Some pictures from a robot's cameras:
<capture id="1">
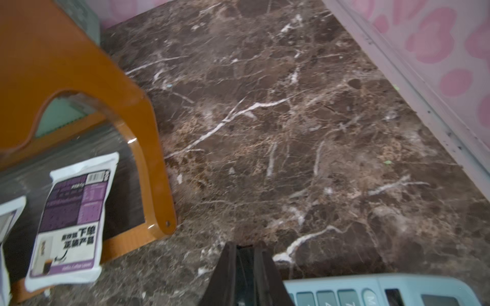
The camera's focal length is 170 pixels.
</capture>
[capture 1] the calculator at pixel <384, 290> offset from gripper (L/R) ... Right: 11.2 cm.
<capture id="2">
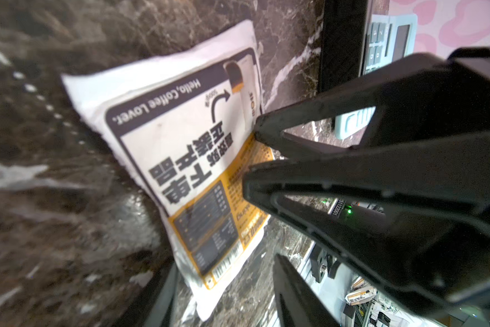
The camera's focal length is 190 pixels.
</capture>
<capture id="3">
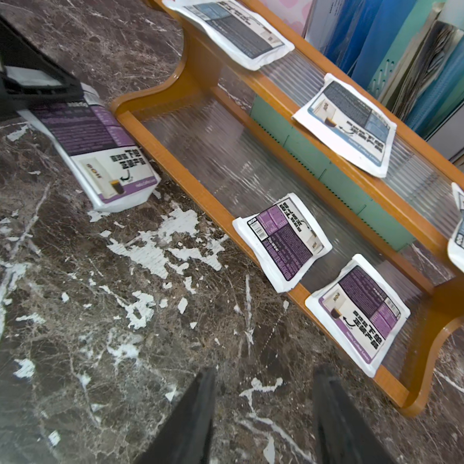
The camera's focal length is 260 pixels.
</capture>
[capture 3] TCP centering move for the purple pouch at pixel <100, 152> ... Left: 14.0 cm, up: 4.7 cm.
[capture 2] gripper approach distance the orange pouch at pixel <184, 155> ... 1.3 cm.
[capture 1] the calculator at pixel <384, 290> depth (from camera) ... 13.6 cm.
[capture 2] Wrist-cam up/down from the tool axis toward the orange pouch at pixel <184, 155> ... Up.
